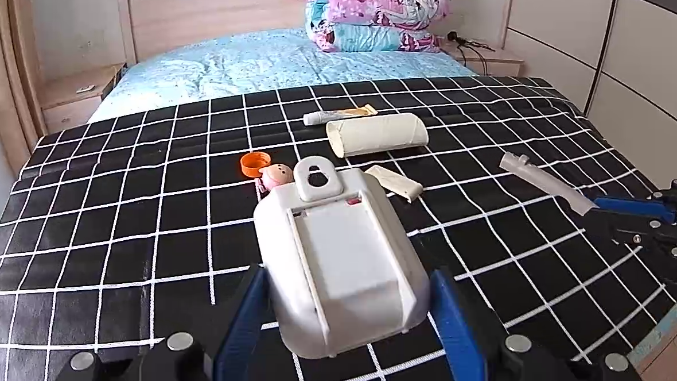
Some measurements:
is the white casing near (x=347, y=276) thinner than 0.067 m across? yes
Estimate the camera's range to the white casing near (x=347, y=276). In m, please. 0.11
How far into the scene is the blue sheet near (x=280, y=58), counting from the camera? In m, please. 1.41
